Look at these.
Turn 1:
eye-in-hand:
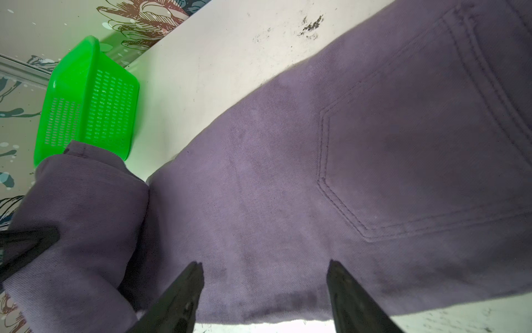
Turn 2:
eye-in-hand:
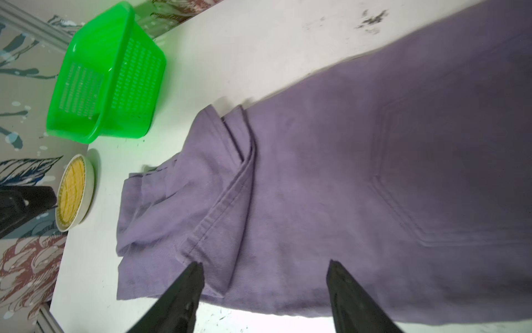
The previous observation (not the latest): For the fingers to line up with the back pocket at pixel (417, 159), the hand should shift 4.6 inches to the right.
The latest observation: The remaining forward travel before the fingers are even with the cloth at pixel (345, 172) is 4.4 inches.
